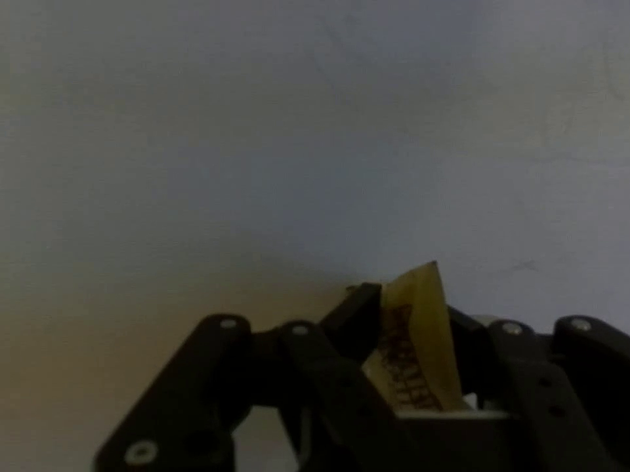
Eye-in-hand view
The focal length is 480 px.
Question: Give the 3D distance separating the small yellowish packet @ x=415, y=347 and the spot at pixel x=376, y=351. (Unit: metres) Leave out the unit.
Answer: 0.016

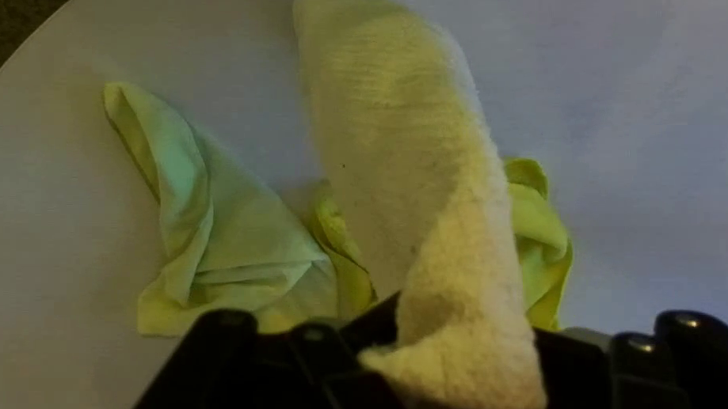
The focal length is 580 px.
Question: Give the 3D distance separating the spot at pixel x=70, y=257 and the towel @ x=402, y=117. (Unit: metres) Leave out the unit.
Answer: 0.592

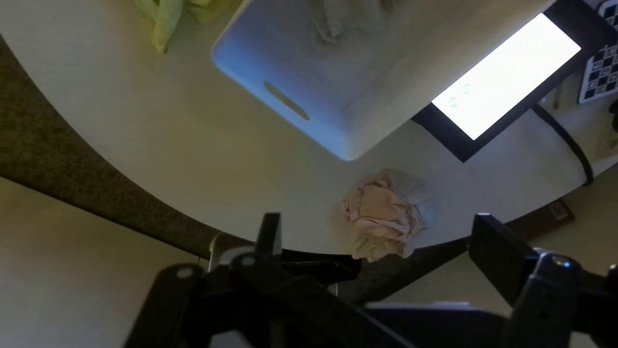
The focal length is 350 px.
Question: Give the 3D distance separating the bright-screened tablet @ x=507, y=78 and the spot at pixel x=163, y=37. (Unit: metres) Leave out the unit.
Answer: 0.585

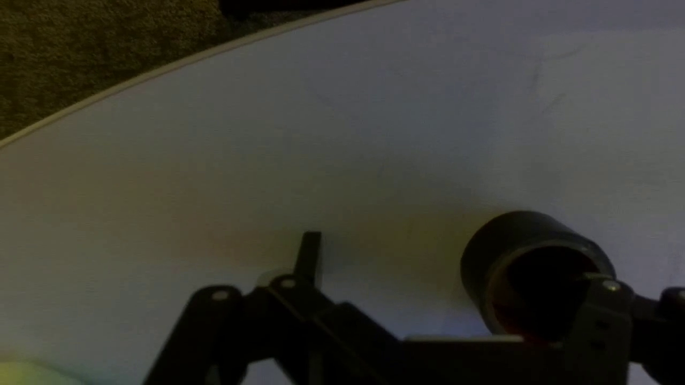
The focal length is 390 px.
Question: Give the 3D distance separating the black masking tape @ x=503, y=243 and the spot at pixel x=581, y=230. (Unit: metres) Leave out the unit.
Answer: 0.041

